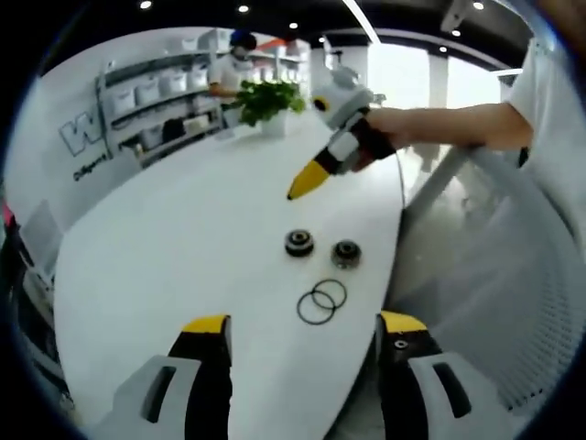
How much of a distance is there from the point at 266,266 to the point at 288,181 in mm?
257

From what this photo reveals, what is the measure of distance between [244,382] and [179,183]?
59.1cm

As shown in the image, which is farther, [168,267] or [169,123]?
[169,123]

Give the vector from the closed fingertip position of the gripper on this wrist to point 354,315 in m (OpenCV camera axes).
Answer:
(0.060, 0.044, 0.083)

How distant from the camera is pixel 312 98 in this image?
23.0 centimetres

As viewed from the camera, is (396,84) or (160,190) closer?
(160,190)

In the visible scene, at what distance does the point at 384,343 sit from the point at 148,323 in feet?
0.937

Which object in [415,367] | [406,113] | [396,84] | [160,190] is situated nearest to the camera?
[415,367]

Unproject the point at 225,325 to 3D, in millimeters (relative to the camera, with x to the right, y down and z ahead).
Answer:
(-40, 55, 92)

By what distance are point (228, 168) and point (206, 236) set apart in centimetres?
33.7

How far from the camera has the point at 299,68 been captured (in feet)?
10.747

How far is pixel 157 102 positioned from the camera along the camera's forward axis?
131.8cm

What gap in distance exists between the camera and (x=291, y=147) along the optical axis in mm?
693

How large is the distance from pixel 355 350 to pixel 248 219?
27.9 cm

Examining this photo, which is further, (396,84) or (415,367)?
(396,84)

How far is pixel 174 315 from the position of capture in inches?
7.90

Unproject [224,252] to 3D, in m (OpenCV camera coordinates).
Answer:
(-0.117, 0.042, 0.289)

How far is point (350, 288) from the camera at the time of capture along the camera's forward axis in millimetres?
228

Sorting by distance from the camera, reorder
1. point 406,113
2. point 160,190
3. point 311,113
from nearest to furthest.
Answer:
1. point 406,113
2. point 160,190
3. point 311,113

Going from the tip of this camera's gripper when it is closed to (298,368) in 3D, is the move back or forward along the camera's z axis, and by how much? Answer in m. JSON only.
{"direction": "forward", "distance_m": 0.041}

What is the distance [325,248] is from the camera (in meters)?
0.283

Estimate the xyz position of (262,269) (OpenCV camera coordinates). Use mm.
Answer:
(-50, 61, 260)

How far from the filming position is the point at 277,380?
14.6 centimetres

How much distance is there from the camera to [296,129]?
96.0 cm

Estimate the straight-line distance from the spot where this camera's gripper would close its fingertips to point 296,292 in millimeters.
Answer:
116

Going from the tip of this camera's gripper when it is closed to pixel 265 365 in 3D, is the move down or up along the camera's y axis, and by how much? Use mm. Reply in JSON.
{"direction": "down", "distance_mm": 84}

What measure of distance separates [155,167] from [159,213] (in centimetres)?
60.8
